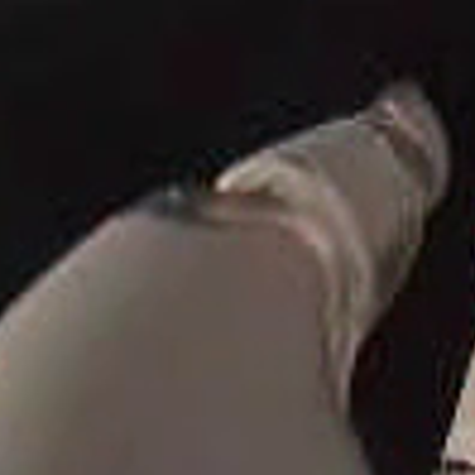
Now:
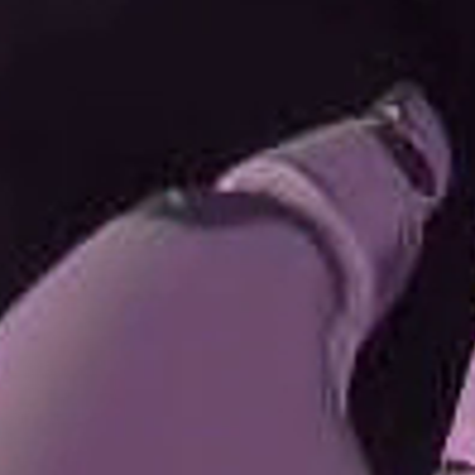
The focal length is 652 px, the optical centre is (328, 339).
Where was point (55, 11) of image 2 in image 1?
[55, 14]
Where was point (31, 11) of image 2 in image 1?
[31, 12]
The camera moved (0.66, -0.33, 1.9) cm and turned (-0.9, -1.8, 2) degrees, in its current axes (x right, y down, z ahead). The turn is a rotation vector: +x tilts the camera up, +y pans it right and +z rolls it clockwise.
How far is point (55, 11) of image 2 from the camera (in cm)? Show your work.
In image 1: (55, 14)
Lens distortion: too large to triangulate
Depth by eye ≈ 72.9 cm
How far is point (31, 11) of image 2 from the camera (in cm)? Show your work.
In image 1: (31, 12)
Lens distortion: too large to triangulate
Depth by eye ≈ 75.4 cm
